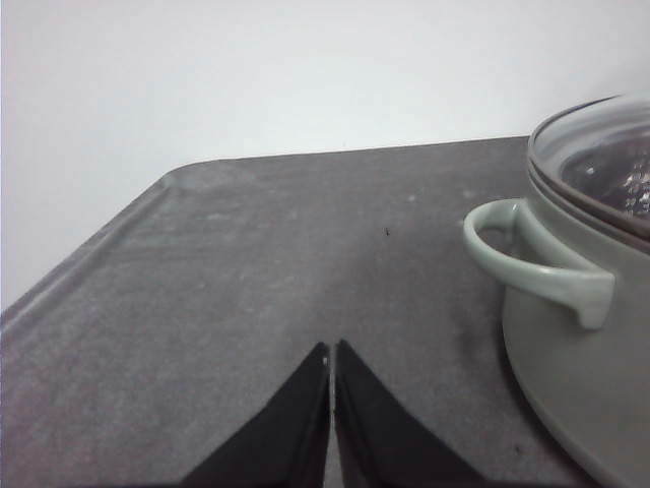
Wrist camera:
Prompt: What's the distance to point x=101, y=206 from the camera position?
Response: ~0.814 meters

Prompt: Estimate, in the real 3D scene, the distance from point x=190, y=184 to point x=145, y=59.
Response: ~0.196 meters

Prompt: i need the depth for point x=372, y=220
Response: ~0.520 meters

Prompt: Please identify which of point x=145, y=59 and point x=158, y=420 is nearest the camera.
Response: point x=158, y=420

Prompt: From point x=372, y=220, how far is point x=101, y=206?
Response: ~0.542 meters

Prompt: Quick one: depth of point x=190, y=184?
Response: ~0.705 meters

